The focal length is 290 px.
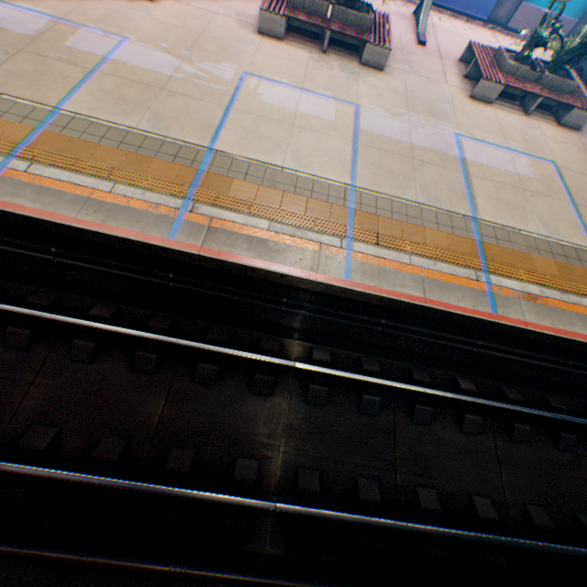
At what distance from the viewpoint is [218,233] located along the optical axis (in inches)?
200

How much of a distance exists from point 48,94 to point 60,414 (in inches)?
241

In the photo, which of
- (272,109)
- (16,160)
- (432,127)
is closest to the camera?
(16,160)

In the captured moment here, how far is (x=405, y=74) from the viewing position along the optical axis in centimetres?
932

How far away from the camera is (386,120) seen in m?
7.80

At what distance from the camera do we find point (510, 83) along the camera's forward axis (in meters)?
9.03

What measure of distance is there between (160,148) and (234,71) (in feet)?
11.4

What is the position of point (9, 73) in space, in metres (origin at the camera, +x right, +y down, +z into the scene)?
(-5.71, -4.42, 5.90)

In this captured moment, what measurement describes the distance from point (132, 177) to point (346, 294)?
14.3ft

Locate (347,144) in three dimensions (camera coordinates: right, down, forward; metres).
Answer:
(1.27, -3.53, 6.95)

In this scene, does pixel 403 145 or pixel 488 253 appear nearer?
pixel 488 253

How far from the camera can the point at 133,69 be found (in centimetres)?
675

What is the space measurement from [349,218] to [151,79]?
560 centimetres

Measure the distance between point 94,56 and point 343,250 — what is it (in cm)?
728

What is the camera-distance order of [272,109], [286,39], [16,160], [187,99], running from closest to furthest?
1. [16,160]
2. [187,99]
3. [272,109]
4. [286,39]

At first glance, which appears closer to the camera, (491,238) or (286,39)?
(491,238)

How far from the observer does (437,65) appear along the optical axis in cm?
1014

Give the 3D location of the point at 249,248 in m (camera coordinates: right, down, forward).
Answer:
(-0.77, -0.78, 5.05)

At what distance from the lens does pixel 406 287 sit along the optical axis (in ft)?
17.4

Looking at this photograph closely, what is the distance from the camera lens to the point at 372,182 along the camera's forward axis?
6469 mm

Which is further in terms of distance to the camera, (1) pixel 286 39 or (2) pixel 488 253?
(1) pixel 286 39

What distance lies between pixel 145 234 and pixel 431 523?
6.43 meters

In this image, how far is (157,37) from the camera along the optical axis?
7.59 m
